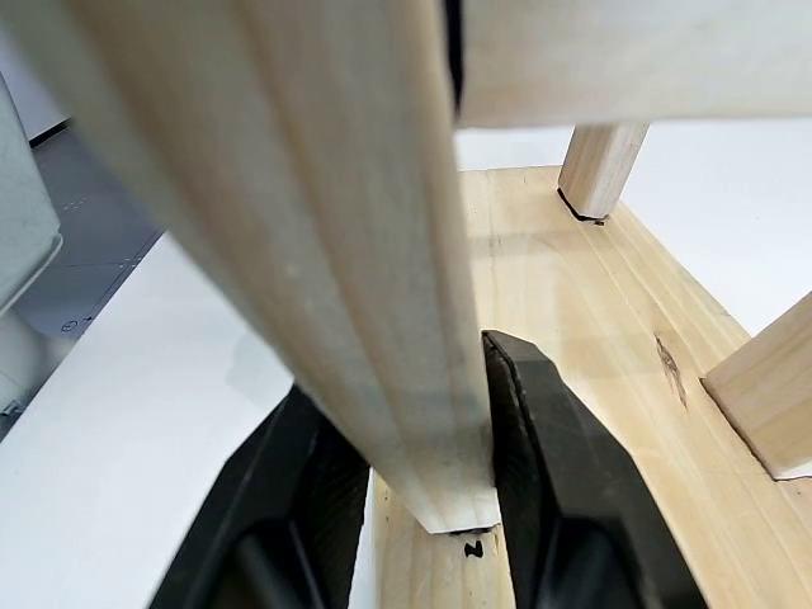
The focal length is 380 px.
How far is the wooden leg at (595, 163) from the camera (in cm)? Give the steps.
Real span: about 4.2 cm
Edge pixels: (567, 152), (626, 175)
Span in pixels = sqrt((626 - 567)^2 + (175 - 152)^2) = 63 px
Distance from the camera = focal length * real span / span in pixels = 380 * 4.2 / 63 = 25.3 cm
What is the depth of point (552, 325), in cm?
18.0
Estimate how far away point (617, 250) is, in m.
0.226
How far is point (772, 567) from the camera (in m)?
0.106
